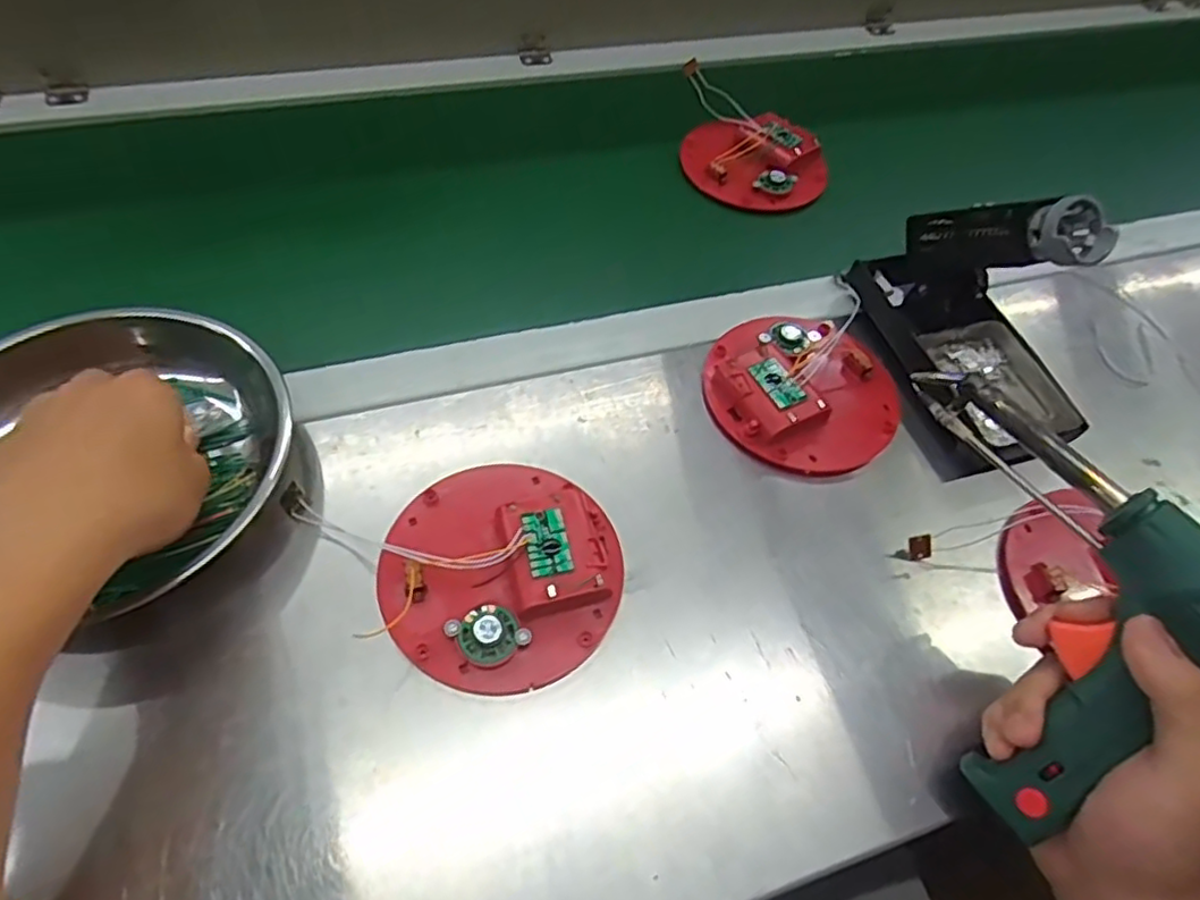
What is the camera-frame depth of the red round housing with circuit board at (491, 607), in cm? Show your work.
Edges: (376, 579), (625, 579)
Physical span parallel to the image plane ≈ 12.7 cm
Span in the image = 625 - 376 = 249 px
Focal length ≈ 700 px
Distance = focal length * physical span / span in the image = 700 * 12.7 / 249 = 35.7 cm
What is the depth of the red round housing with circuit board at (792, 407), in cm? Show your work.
Edges: (704, 396), (901, 397)
Physical span parallel to the image plane ≈ 12.3 cm
Span in the image = sqrt((901 - 704)^2 + (397 - 396)^2) = 197 px
Distance = focal length * physical span / span in the image = 700 * 12.3 / 197 = 43.7 cm
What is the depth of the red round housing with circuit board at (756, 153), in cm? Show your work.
Edges: (679, 162), (826, 162)
Physical span parallel to the image plane ≈ 12.3 cm
Span in the image = 826 - 679 = 147 px
Distance = focal length * physical span / span in the image = 700 * 12.3 / 147 = 58.6 cm
